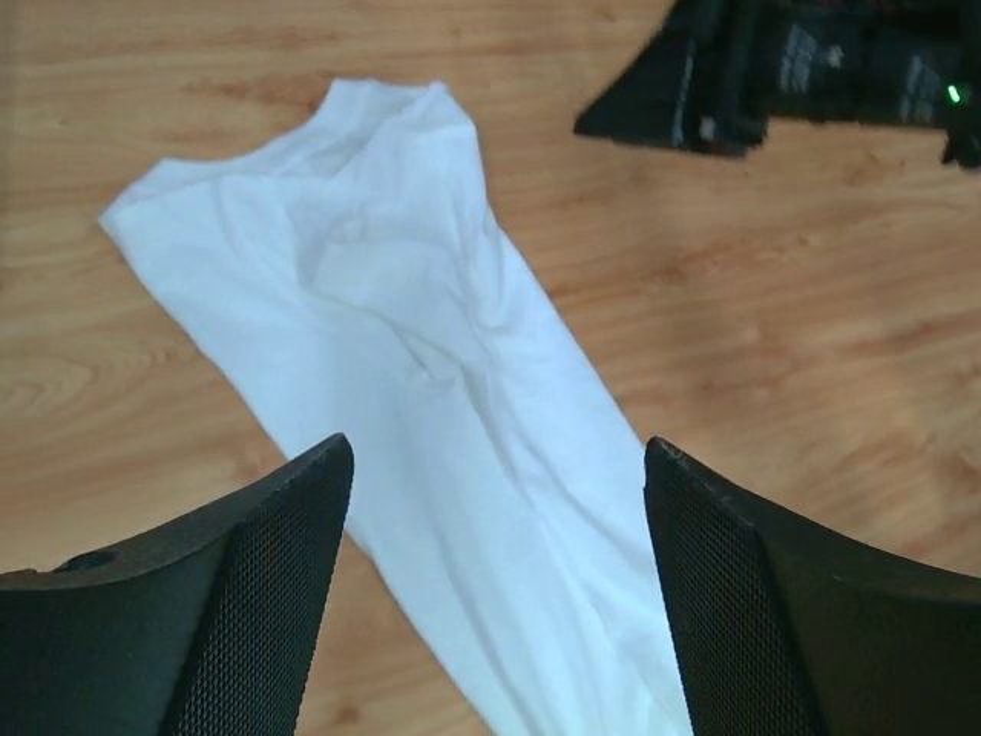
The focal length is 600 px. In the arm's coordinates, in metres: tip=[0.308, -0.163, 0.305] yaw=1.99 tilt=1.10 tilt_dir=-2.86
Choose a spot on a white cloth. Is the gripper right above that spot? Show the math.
White cloth: pixel (339, 264)
Going straight down, the gripper lands at: (394, 489)
Offset right in the image ≈ -0.048 m
Offset up in the image ≈ 0.163 m
Image right, in the arm's axes = (cos(yaw), sin(yaw)) = (cos(1.99), sin(1.99)) = (-0.407, 0.913)
Image up, in the arm's axes = (-sin(yaw), cos(yaw)) = (-0.913, -0.407)
Move = offset right * image right + offset up * image up = -0.048 * (-0.407, 0.913) + 0.163 * (-0.913, -0.407) = (-0.129, -0.110) m
New position = tip + move = (0.308, -0.163) + (-0.129, -0.110) = (0.179, -0.273) m
Distance to move = sqrt((-0.129)^2 + (-0.110)^2) = 0.170 m
Lined up (within 0.02 m)? 0.170 >= 0.02, so no
